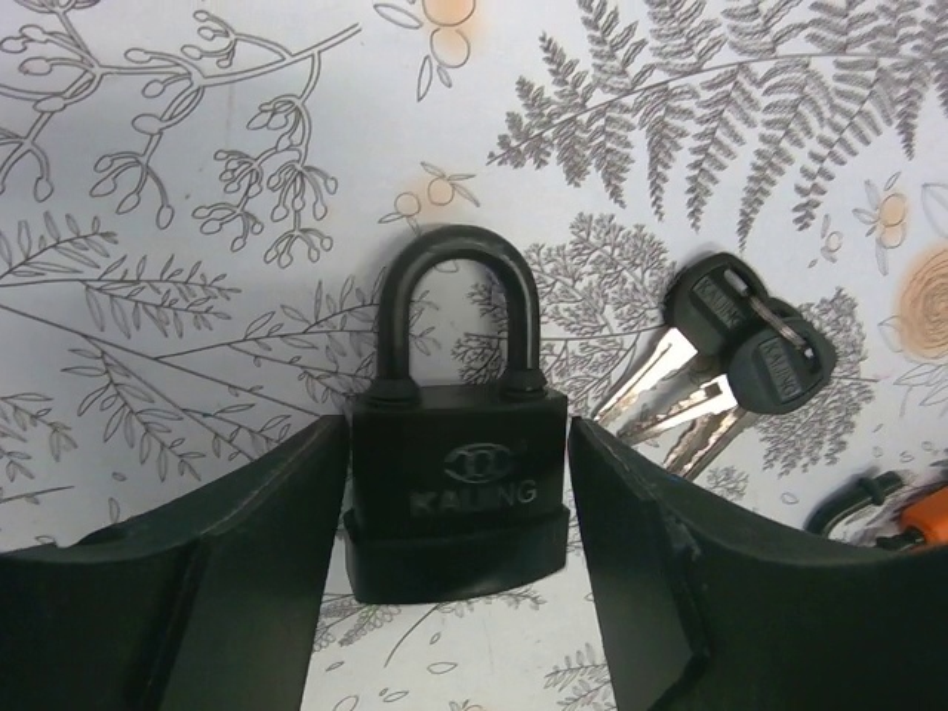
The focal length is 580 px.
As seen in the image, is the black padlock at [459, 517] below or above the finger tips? The black padlock at [459, 517] appears below the finger tips in the image.
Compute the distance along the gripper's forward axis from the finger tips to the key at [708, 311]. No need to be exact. 3 centimeters along the approach axis.
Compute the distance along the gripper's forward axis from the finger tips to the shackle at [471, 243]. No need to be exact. 3 centimeters along the approach axis.
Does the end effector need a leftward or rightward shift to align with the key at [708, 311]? The key at [708, 311]? right.
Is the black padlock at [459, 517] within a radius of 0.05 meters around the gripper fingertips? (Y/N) Y
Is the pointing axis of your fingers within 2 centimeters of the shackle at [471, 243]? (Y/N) N
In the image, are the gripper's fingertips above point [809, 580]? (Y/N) Y.
